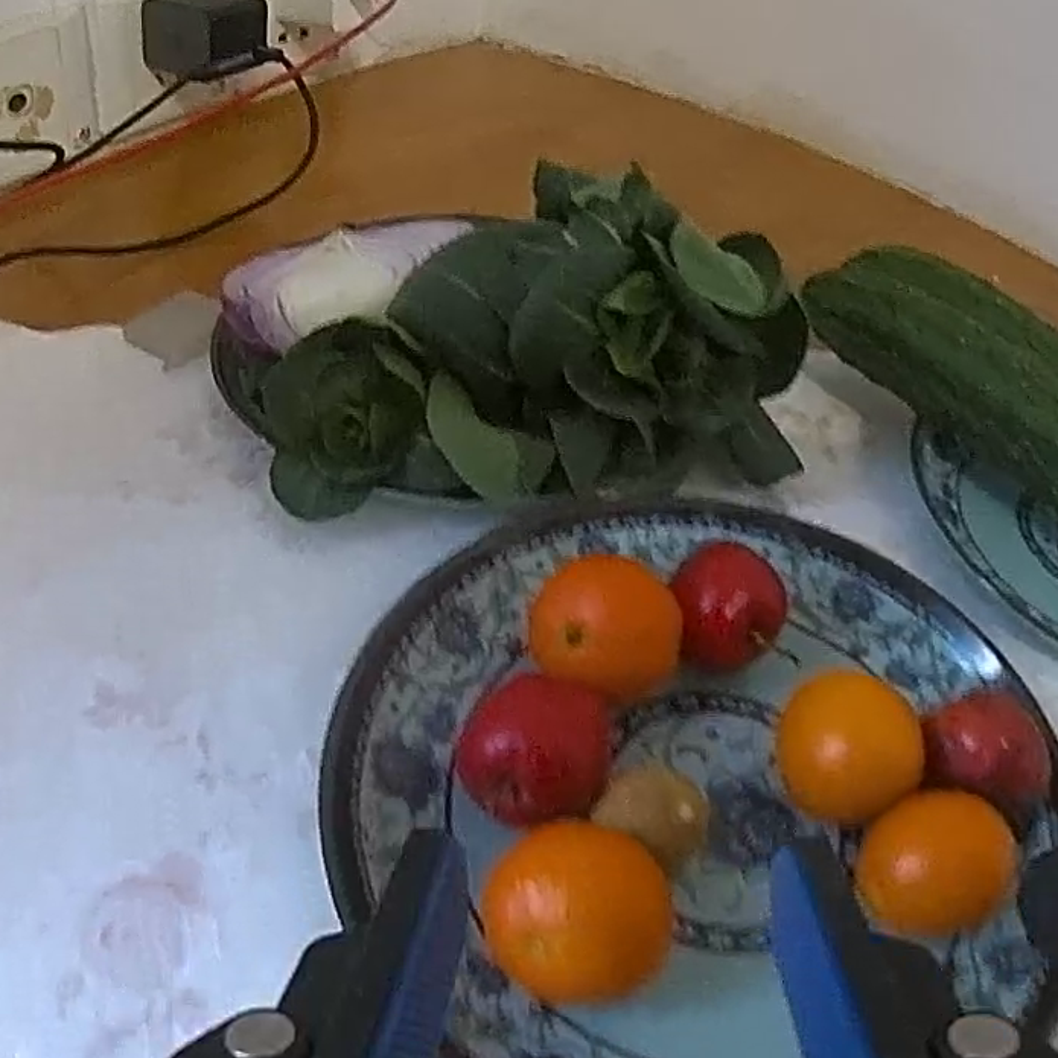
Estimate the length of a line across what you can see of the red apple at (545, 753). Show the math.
Real size ≈ 3.1 cm
Edge pixels: (460, 734), (609, 768)
Apparent size = √((609 − 460)² + (768 − 734)²) = 153 px
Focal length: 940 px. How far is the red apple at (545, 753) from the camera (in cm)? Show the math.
Distance from the camera = focal length × real size ÷ apparent size = 940 × 3.1 ÷ 153 = 19.0 cm
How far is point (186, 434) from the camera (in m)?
0.268
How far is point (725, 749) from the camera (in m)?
0.221
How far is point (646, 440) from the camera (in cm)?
25.5
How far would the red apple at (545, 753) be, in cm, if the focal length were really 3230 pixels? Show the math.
Distance from the camera = focal length × real size ÷ apparent size = 3230 × 3.1 ÷ 153 = 65.4 cm
